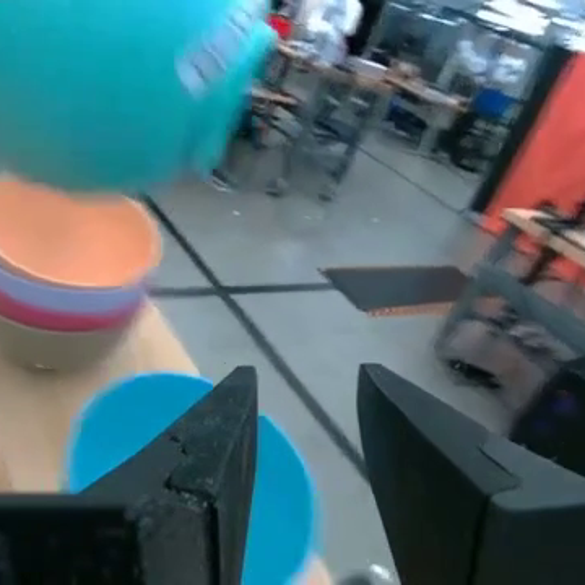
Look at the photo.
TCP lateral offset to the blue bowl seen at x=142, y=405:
8 cm to the left
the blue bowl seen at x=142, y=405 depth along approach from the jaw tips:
19 cm
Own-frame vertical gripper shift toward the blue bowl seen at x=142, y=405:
Down
